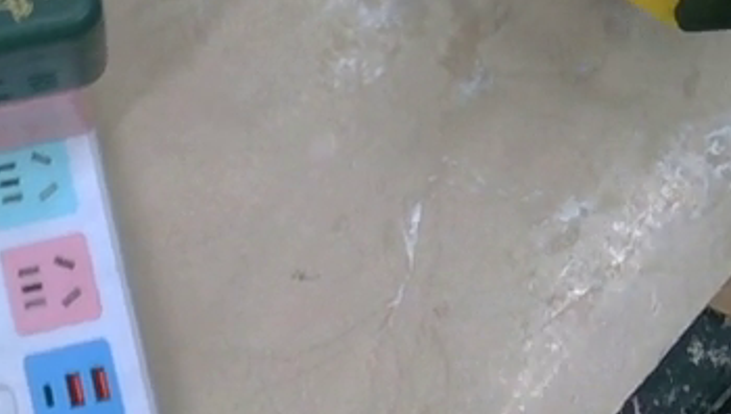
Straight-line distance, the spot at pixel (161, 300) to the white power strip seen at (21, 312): 0.06m.
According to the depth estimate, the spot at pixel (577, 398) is 0.40m from the camera.
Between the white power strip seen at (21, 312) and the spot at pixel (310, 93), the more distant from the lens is the spot at pixel (310, 93).
